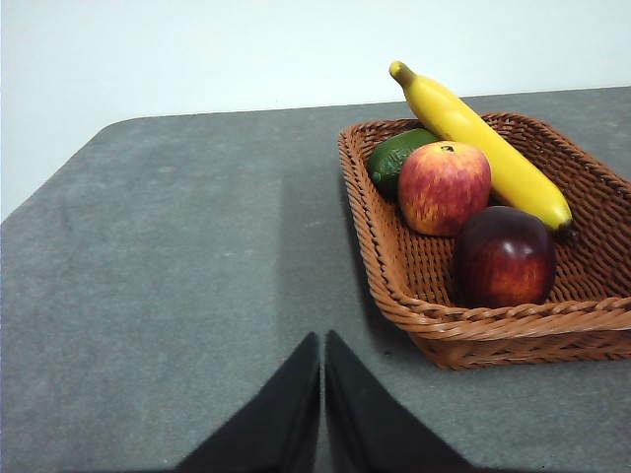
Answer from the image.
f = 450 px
Range to the dark green fruit at pixel <396, 159> (centimetres)?
=> 38.6 cm.
farther from camera: the red-orange apple at pixel <444, 186> than the plum at pixel <503, 256>?
=> Yes.
Is pixel <207, 98> out past 150 cm from the camera?
=> No.
Find out if pixel <315, 209> is farther than 90 cm from the camera
=> No.
